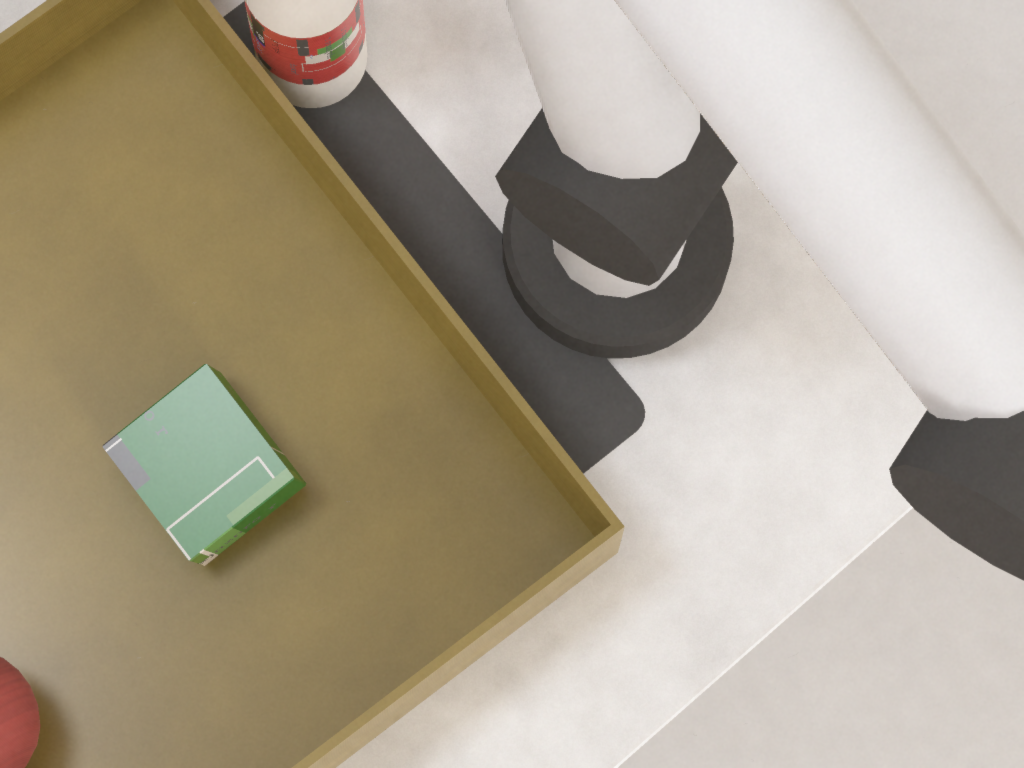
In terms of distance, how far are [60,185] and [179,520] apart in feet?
0.671

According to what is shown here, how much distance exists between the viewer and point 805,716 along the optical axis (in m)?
2.367

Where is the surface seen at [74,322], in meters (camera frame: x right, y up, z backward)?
(-0.231, 0.032, -1.729)

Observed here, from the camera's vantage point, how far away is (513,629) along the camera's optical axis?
5.539ft

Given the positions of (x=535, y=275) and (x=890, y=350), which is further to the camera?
(x=535, y=275)

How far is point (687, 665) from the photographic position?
5.564 feet

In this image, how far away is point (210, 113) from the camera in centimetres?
175.6

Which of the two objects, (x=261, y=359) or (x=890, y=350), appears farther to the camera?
(x=261, y=359)

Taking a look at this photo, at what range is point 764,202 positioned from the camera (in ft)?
5.750

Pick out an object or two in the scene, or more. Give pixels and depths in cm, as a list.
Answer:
- box (204, 465): 167.1 cm

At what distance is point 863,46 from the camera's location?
1.215 m

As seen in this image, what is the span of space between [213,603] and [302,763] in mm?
127

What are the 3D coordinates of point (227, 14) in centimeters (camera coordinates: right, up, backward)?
(-15.4, 20.0, -177.0)

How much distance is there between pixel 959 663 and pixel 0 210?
3.021ft

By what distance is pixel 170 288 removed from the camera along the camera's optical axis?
1.734 meters

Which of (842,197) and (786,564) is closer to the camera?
(842,197)

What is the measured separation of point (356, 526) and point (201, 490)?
8.8 centimetres

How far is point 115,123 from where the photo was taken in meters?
1.754
